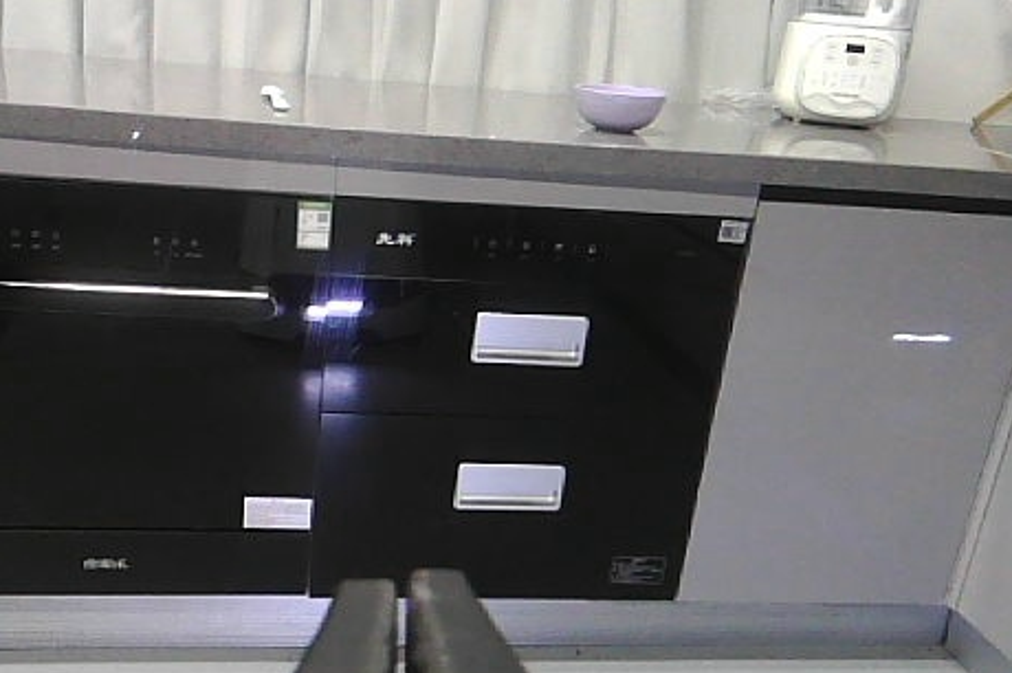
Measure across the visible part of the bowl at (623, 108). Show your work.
Actual size ≈ 11.2 cm
Edges: (578, 104), (659, 112)
Size in the image = √((659 − 578)² + (112 − 104)²) = 81 px
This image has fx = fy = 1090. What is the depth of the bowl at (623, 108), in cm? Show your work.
Distance from the camera = focal length × actual size ÷ size in the image = 1090 × 11.2 ÷ 81 = 150.7 cm
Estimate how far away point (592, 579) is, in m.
1.697
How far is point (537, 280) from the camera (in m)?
1.500
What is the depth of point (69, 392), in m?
1.470
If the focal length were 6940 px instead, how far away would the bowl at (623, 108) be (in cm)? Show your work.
Distance from the camera = focal length × actual size ÷ size in the image = 6940 × 11.2 ÷ 81 = 959.6 cm
